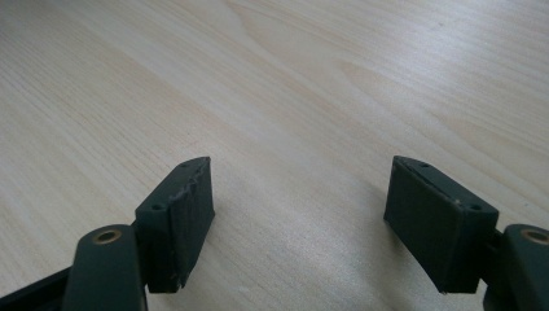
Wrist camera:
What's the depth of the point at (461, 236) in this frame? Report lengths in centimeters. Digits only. 6.1
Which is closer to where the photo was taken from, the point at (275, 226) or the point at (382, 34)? point at (275, 226)
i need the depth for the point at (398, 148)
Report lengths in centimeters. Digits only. 12.1
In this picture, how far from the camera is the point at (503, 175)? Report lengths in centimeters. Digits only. 11.5
